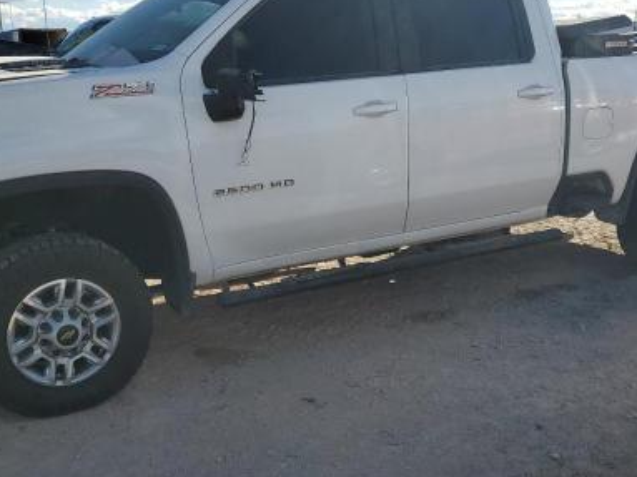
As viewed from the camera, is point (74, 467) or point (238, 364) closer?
point (74, 467)

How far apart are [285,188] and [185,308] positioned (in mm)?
775

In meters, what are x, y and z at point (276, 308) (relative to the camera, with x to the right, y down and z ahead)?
(-0.27, 0.44, 5.52)

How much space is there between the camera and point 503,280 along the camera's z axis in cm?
612

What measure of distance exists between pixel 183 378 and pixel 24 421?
0.85 metres

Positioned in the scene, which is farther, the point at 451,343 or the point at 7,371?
the point at 451,343

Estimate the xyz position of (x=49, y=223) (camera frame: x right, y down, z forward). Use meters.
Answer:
(-1.28, -0.07, 4.08)

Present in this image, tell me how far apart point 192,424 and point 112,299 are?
680 mm

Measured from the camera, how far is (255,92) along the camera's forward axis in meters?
4.04

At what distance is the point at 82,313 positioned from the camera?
12.9 ft

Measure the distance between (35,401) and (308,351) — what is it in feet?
5.05

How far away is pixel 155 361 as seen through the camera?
15.4 ft

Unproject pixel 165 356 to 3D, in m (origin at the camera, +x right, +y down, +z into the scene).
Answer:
(-0.84, 0.65, 4.75)

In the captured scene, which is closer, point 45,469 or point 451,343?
point 45,469

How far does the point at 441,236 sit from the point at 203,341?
1517 mm

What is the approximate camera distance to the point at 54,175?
374 cm

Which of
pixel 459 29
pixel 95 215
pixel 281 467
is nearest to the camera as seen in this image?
pixel 281 467

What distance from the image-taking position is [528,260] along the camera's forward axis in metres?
6.66

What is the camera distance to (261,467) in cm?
353

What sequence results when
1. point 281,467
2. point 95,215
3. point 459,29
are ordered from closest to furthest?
point 281,467, point 95,215, point 459,29

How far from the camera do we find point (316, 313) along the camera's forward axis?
5.41m

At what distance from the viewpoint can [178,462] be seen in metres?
3.59

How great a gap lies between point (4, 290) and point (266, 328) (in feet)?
6.07
